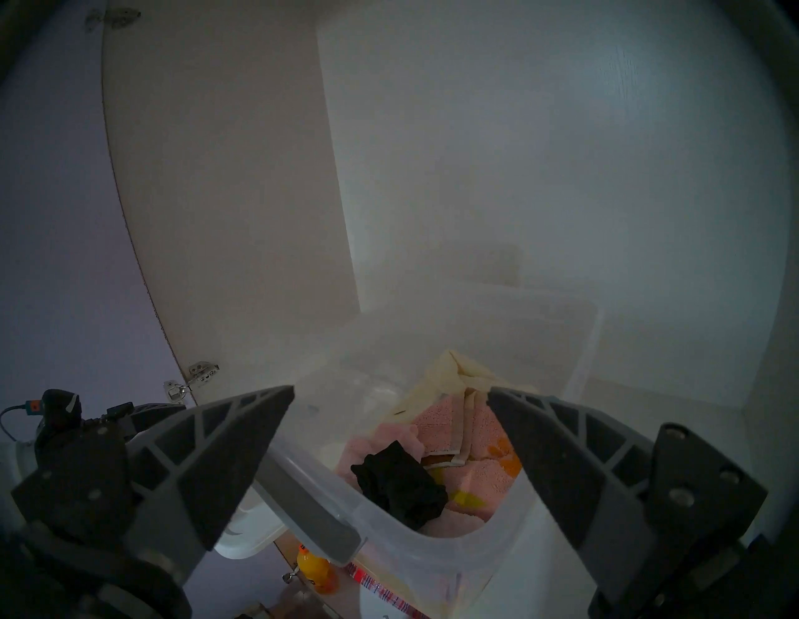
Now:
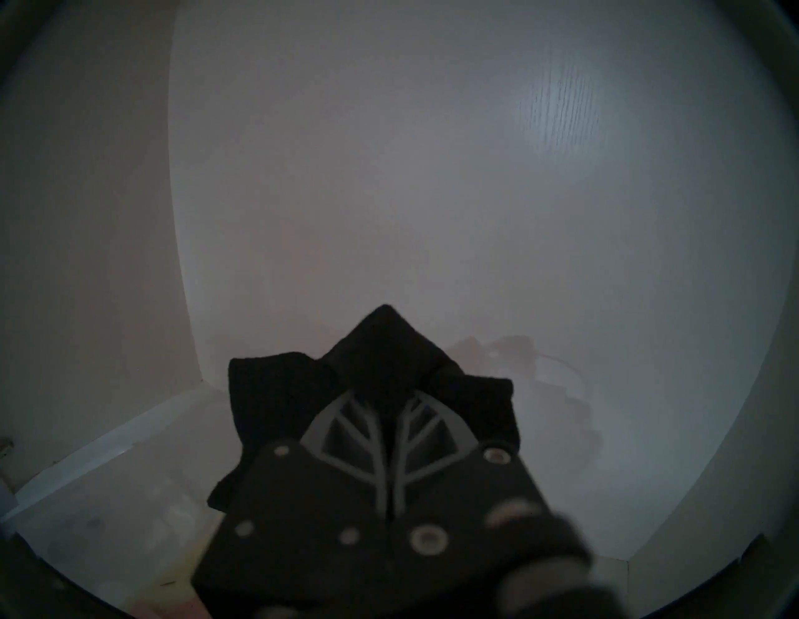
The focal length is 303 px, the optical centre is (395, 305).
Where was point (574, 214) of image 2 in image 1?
[652, 120]
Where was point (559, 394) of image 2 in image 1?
[669, 249]
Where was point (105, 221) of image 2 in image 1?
[298, 191]
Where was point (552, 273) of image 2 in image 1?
[648, 160]
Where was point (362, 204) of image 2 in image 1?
[507, 140]
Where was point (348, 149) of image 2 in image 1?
[493, 105]
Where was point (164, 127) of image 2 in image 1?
[328, 120]
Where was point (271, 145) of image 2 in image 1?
[431, 114]
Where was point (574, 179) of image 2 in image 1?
[647, 99]
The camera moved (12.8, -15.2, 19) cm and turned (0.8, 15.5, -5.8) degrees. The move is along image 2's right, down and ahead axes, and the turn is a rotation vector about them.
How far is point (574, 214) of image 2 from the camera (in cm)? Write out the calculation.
Match in image 1: (652, 120)
Lens distortion: too large to triangulate
Depth by eye ≈ 28.4 cm
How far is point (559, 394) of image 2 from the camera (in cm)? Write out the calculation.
Match in image 1: (669, 249)
Lens distortion: too large to triangulate
Depth by eye ≈ 34.6 cm
